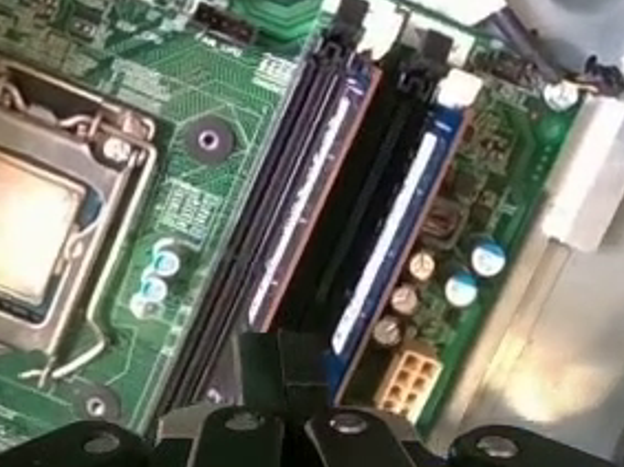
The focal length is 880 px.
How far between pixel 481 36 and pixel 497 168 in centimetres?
3.3

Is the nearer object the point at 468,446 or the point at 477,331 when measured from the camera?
the point at 468,446

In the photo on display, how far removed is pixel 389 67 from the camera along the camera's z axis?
0.660ft

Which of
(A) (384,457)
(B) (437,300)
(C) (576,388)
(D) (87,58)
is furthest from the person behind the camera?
(C) (576,388)

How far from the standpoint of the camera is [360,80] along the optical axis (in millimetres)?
188

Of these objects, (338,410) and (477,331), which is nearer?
(338,410)

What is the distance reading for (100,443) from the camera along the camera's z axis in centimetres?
11.4

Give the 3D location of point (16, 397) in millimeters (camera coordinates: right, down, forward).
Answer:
(-76, 42, 223)

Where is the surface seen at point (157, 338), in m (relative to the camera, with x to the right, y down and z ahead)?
(-0.039, 0.026, 0.222)

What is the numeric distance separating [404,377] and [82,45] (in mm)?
112

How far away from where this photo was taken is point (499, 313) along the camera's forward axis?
0.793 ft

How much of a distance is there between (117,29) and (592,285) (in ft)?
0.472

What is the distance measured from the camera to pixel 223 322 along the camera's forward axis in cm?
21.6

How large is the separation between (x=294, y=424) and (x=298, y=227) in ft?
0.212

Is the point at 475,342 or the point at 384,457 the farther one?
the point at 475,342

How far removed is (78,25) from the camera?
0.200 meters

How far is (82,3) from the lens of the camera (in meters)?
0.199

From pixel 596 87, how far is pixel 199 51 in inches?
3.74

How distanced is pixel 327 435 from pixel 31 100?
11.8cm

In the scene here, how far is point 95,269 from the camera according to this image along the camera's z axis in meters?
0.213

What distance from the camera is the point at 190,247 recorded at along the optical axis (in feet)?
0.712

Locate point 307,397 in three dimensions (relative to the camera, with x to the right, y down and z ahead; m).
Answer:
(-0.001, 0.026, 0.144)

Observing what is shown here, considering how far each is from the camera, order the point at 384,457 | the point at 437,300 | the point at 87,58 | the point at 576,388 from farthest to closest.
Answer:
the point at 576,388, the point at 437,300, the point at 87,58, the point at 384,457
